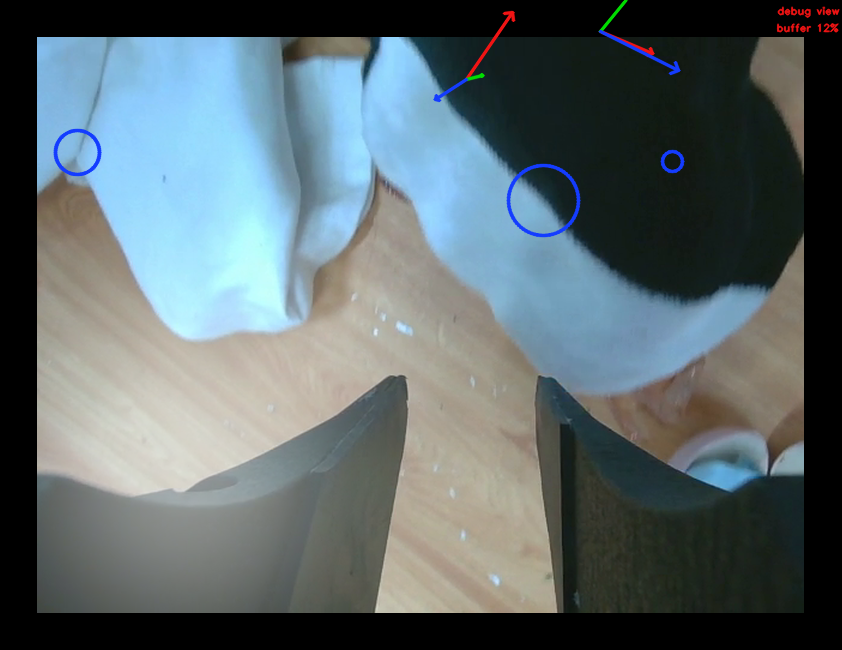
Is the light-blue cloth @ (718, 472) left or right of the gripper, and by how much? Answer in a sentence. The lateral offset of the light-blue cloth @ (718, 472) from the gripper fingertips is 0.095 m to the right.
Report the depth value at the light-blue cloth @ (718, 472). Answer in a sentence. The distance from the camera to the light-blue cloth @ (718, 472) is 0.200 m.
